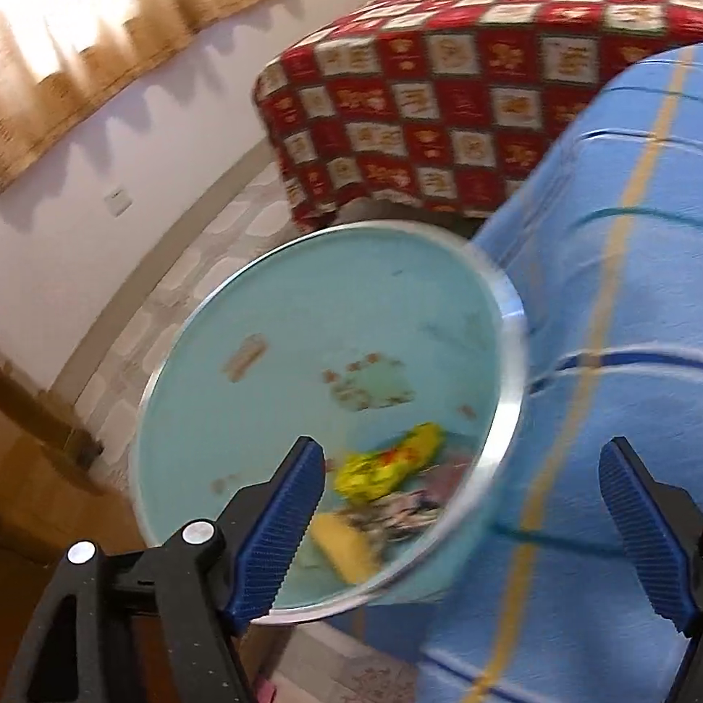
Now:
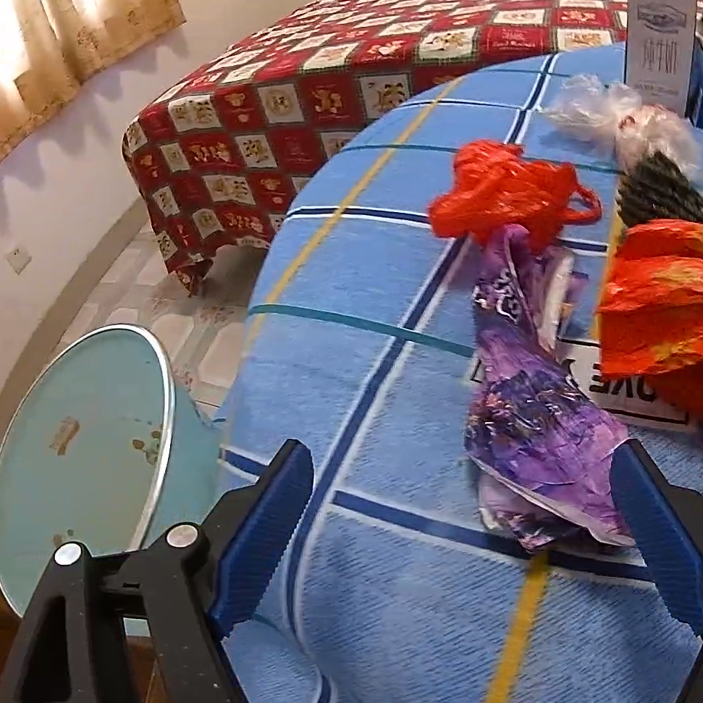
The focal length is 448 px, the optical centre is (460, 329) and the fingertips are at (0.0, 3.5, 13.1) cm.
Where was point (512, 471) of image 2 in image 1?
out of view
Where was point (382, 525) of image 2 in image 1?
out of view
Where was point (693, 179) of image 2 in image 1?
out of view
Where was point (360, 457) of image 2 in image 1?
out of view
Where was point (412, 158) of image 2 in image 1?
[696, 106]
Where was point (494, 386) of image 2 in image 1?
out of view
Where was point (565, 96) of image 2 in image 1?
out of view
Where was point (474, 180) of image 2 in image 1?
out of view
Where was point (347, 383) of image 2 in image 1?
out of view
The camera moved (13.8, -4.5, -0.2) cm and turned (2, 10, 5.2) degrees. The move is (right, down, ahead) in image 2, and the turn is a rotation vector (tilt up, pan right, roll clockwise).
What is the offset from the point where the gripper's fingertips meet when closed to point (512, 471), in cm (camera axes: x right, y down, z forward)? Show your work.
Match in image 1: out of view, so can't triangulate
Estimated depth ≈ 12.7 cm
Right of the camera ≈ 1.5 cm
Down from the camera ≈ 4.2 cm
From the fingertips = (right, down, depth) − fingertips = (1.5, 4.2, 12.7) − (0.0, 3.5, 13.1) = (1.5, 0.7, -0.4) cm
Between the fingers? yes
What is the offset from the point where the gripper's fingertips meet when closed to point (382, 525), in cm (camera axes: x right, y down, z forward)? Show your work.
Match in image 1: out of view, so can't triangulate
Estimated depth ≈ 13.8 cm
Right of the camera ≈ -2.6 cm
Down from the camera ≈ 6.6 cm
From the fingertips = (right, down, depth) − fingertips = (-2.6, 6.6, 13.8) − (0.0, 3.5, 13.1) = (-2.6, 3.1, 0.7) cm
Between the fingers? no
